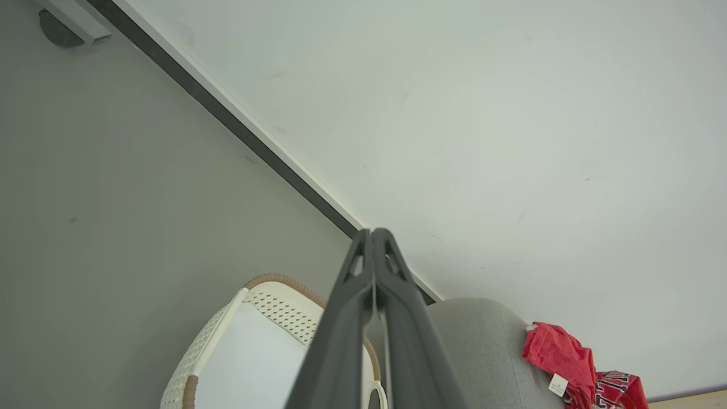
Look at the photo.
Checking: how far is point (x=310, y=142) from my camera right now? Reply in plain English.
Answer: 0.71 meters from the camera.
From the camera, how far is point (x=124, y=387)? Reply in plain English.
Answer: Around 0.35 meters.
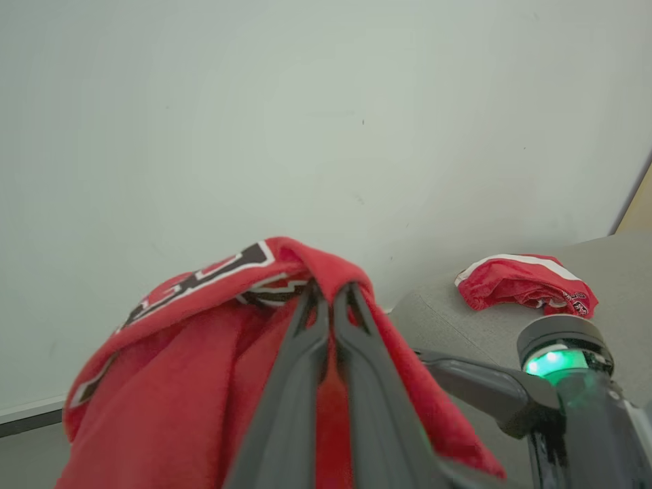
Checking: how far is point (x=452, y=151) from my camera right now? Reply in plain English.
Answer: 0.84 meters from the camera.
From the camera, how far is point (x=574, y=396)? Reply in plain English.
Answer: Around 0.12 meters.
